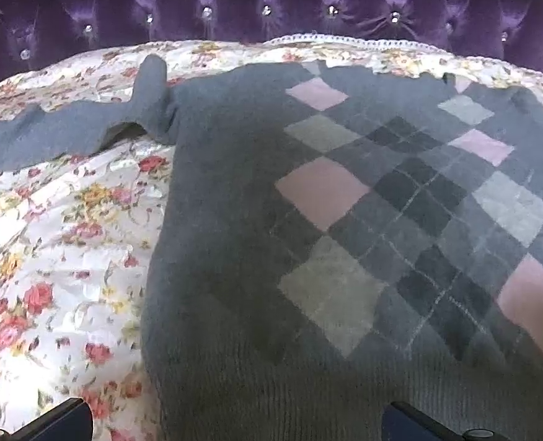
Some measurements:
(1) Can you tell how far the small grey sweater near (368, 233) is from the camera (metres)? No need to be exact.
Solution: about 0.28 metres
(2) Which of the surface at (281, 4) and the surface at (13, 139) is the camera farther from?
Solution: the surface at (281, 4)
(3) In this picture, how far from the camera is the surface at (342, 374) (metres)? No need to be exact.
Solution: about 0.20 metres
